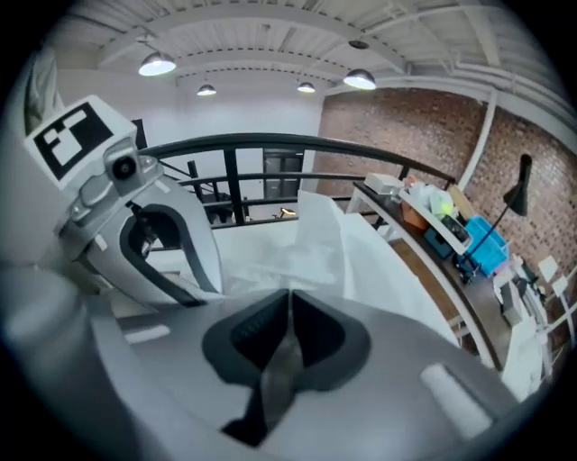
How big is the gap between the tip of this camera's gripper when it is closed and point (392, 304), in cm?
31.1

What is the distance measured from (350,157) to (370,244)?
4322mm

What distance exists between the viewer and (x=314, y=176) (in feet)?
2.765

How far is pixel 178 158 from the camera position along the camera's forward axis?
3863 millimetres

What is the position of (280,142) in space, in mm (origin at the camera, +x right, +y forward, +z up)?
(-50, 642, 422)

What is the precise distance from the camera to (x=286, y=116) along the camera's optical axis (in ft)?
14.976

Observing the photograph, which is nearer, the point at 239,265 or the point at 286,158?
the point at 239,265

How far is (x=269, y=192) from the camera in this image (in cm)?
660.7

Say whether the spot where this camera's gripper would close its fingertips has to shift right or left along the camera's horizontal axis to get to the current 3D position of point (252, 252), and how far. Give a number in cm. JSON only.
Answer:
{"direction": "left", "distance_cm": 8.9}

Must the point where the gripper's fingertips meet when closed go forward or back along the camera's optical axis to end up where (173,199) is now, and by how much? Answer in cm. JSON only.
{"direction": "back", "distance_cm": 2.0}

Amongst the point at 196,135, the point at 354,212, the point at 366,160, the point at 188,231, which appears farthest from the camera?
the point at 196,135

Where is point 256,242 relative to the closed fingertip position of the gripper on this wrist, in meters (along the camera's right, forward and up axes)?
(-0.087, 0.260, 0.001)

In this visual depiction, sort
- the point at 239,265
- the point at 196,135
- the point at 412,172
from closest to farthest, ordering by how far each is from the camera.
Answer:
the point at 239,265
the point at 412,172
the point at 196,135

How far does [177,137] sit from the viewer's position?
3.696 metres

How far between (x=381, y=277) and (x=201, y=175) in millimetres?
6109

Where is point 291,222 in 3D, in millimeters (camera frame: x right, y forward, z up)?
(4, 445, 4)

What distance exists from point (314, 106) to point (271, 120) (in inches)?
74.27

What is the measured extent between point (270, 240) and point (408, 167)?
136.7 centimetres

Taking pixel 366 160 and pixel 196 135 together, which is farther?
pixel 196 135

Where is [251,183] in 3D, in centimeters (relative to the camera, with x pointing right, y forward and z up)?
(-172.7, 570.6, 179.7)

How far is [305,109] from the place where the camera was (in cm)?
454.5

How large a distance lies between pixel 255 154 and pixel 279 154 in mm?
1120

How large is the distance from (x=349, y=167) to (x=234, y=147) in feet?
13.663

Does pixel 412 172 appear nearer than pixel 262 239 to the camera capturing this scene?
No

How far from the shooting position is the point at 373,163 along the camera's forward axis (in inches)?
116.31

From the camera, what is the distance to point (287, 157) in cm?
587.4

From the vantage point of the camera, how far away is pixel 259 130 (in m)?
4.653
